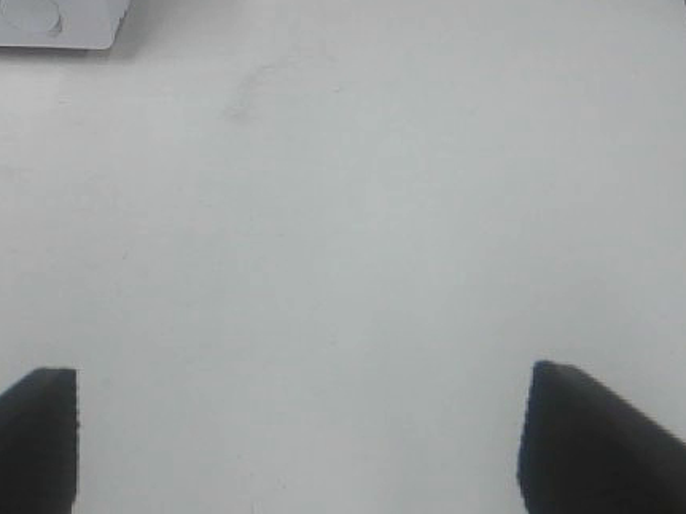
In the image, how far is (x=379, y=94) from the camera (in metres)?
0.500

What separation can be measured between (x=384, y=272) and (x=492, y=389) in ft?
0.264

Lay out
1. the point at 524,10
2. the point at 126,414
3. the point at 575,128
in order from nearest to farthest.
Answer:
the point at 126,414, the point at 575,128, the point at 524,10

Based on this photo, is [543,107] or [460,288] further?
[543,107]

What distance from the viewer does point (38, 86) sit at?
49.0 centimetres

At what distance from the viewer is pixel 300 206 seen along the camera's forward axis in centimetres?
43.9

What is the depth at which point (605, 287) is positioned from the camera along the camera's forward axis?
416 millimetres

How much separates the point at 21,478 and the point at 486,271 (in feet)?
1.122

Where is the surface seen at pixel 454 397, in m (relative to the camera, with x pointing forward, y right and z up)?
(0.372, 0.051, -0.064)

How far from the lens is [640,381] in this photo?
0.383 m

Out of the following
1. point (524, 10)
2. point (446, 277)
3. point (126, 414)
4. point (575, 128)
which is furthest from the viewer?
point (524, 10)

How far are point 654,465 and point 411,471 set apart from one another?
267 millimetres

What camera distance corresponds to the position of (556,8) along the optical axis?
0.567 metres

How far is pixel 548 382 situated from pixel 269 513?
244mm

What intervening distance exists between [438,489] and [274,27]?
33.0 centimetres

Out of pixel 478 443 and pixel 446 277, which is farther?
pixel 446 277

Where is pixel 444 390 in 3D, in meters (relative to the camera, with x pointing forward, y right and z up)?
(0.373, 0.047, -0.061)

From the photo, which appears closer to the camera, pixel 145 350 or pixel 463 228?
pixel 145 350

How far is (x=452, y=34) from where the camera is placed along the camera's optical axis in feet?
1.781

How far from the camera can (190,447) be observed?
1.146 feet

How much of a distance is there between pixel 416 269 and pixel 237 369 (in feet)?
0.352

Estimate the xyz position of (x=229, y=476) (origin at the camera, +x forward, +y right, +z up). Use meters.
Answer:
(0.342, -0.048, -0.093)

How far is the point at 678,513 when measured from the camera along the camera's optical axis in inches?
3.22
